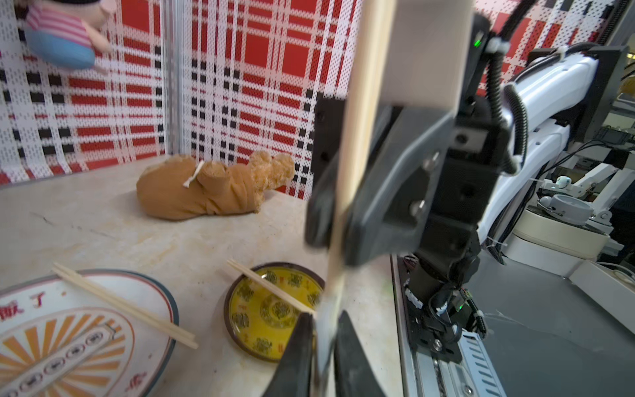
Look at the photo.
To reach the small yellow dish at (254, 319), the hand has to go left.
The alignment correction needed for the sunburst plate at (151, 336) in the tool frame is 18 cm left and 14 cm down.
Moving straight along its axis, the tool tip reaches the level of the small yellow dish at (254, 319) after 13 cm.
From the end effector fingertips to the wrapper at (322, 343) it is 2 cm.
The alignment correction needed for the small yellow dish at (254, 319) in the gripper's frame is 9 cm left and 17 cm down.
